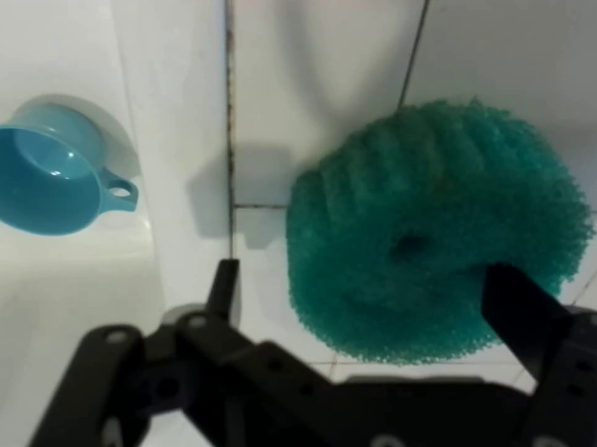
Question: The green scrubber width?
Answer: 9.6 cm

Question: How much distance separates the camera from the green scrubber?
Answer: 12.6 cm

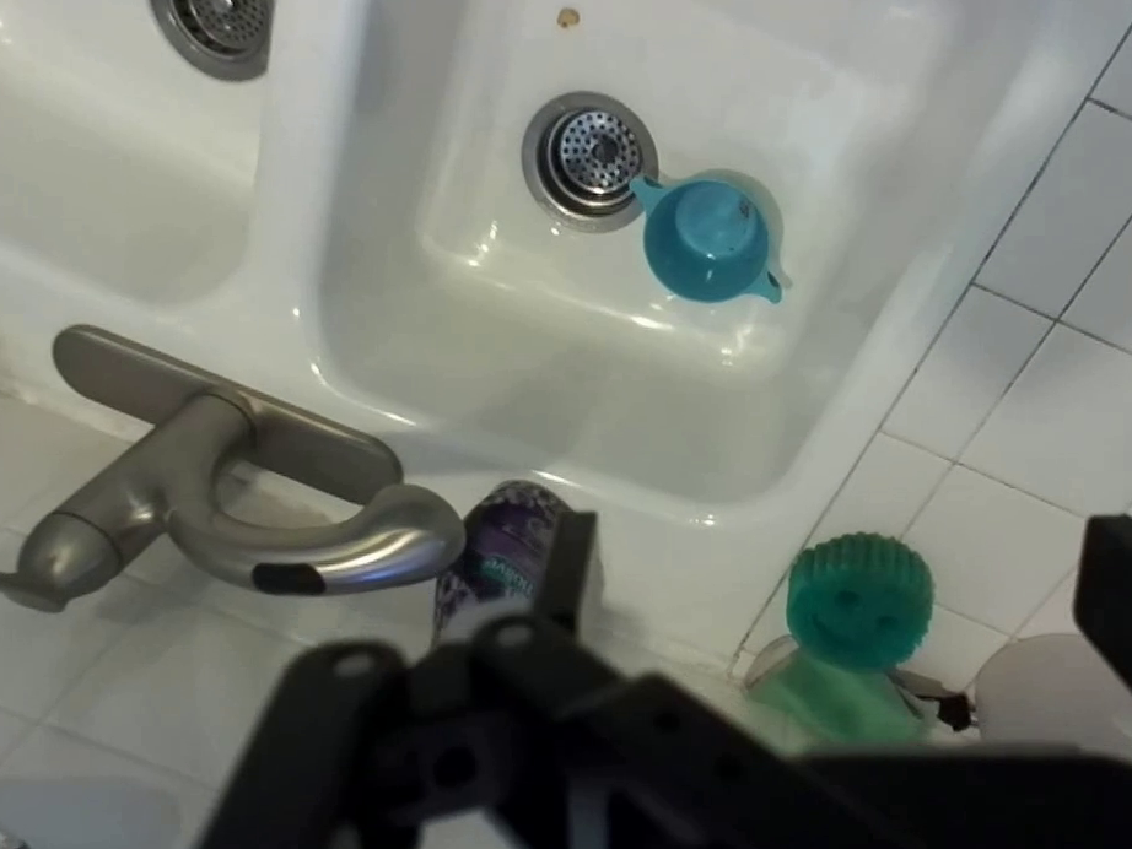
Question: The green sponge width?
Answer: 9.7 cm

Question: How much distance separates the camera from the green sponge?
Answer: 60.2 cm

